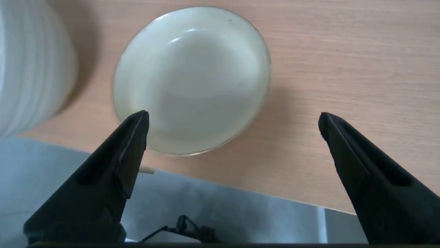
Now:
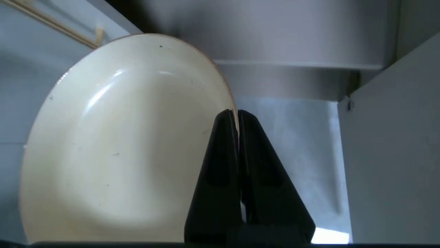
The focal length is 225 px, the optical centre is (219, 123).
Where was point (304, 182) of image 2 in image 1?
out of view
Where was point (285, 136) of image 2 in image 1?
[280, 211]
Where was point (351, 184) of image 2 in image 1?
out of view
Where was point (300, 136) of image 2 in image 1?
[293, 214]
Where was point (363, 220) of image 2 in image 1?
out of view
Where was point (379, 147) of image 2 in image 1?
out of view
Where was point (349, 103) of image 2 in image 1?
hidden
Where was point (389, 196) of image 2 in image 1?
out of view
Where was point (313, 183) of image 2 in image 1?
out of view
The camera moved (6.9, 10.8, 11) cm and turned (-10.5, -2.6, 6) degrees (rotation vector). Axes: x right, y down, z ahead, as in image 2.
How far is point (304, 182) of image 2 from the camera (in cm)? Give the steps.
Same point in image 1: out of view, so can't triangulate
Estimated depth ≈ 77.3 cm
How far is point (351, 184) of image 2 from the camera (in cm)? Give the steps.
Same point in image 1: out of view, so can't triangulate
Estimated depth ≈ 59.1 cm
